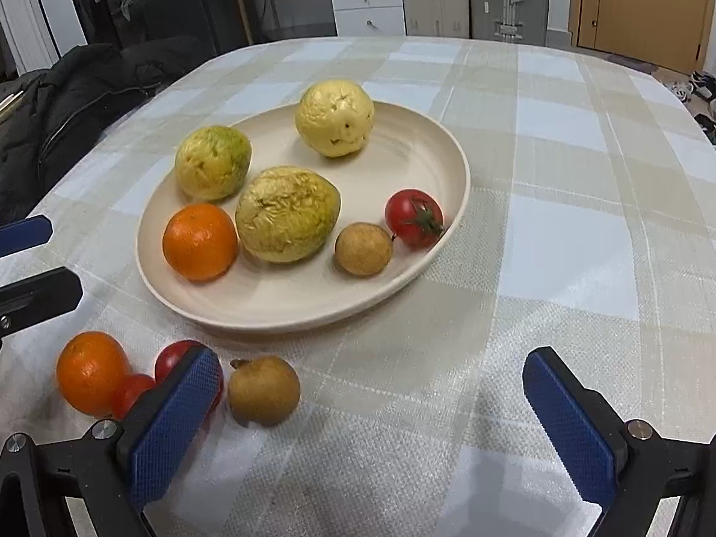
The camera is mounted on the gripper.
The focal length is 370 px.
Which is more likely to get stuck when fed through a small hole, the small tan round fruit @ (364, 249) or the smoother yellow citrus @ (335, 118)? the smoother yellow citrus
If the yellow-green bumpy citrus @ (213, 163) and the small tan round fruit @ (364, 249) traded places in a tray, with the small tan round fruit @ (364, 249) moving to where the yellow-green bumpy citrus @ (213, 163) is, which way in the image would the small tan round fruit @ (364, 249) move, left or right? left
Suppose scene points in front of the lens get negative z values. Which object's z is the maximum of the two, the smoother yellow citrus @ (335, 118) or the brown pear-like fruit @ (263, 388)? the brown pear-like fruit
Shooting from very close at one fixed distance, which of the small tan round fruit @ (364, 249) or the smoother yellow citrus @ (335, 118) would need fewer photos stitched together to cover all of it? the small tan round fruit
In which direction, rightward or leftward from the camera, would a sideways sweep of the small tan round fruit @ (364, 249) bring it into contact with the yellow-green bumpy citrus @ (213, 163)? leftward
